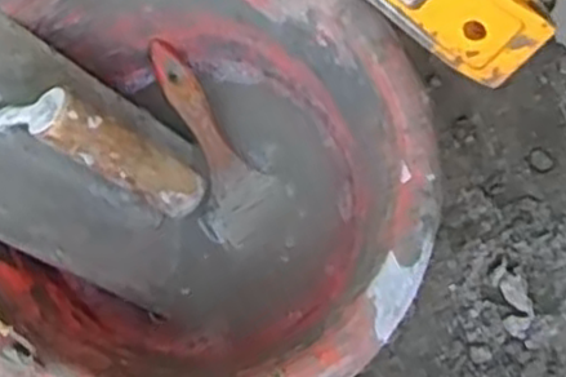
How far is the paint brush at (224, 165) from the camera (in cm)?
61.7
